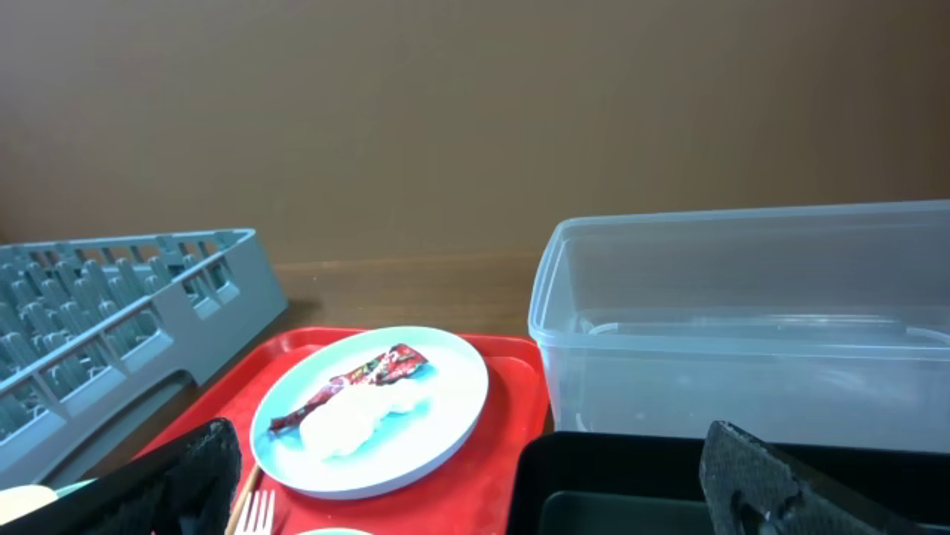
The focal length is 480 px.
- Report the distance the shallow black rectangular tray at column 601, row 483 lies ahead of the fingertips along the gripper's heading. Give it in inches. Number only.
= 5.4
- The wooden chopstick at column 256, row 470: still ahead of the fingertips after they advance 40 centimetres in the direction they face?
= no
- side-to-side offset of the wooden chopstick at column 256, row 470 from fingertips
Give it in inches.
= left by 6.1
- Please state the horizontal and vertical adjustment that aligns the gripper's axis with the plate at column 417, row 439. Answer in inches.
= left by 1.5, down by 7.3
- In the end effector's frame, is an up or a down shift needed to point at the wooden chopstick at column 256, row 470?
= down
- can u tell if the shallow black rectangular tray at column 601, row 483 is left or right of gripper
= right
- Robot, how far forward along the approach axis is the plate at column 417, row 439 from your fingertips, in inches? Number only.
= 7.5
